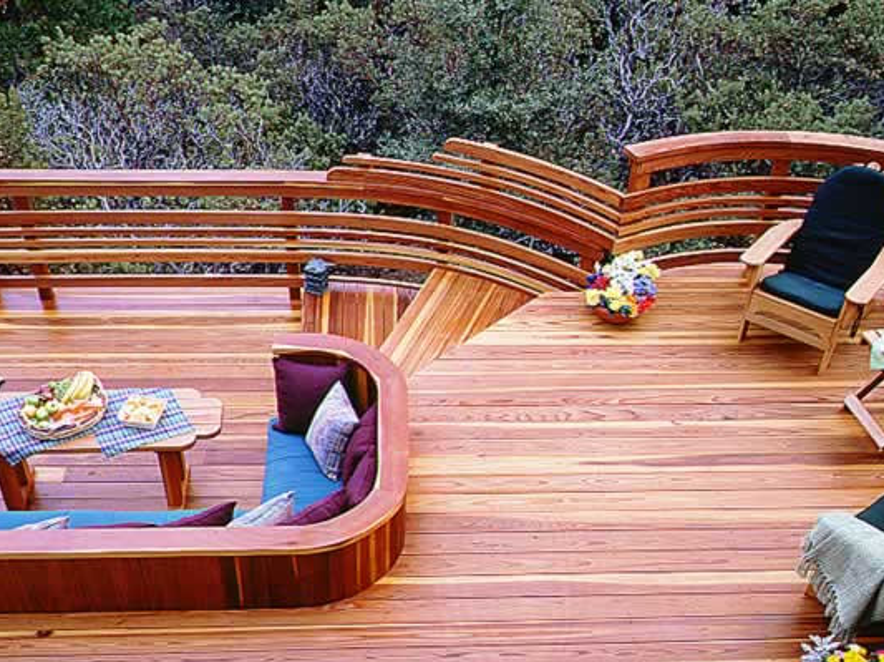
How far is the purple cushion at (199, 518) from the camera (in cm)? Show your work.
Edge pixels: (161, 526), (238, 503)
Physical span: about 28.2 cm
Apparent span = sqrt((238 - 161)^2 + (526 - 503)^2) = 80 px
Focal length: about 1030 px
Distance = focal length * physical span / apparent span = 1030 * 28.2 / 80 = 363.1 cm
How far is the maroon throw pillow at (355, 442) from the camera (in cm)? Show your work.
Edge pixels: (374, 404), (342, 479)
Physical span: about 32.0 cm
Apparent span = sqrt((374 - 342)^2 + (479 - 404)^2) = 82 px
Distance = focal length * physical span / apparent span = 1030 * 32.0 / 82 = 402.0 cm
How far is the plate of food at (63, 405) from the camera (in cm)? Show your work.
Edge pixels: (22, 424), (105, 393)
Physical span: about 36.9 cm
Apparent span = sqrt((105 - 22)^2 + (424 - 393)^2) = 89 px
Distance = focal length * physical span / apparent span = 1030 * 36.9 / 89 = 427.0 cm
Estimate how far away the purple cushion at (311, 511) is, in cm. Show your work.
Edge pixels: (279, 524), (345, 491)
Physical span: about 26.1 cm
Apparent span = sqrt((345 - 279)^2 + (524 - 491)^2) = 74 px
Distance = focal length * physical span / apparent span = 1030 * 26.1 / 74 = 363.3 cm
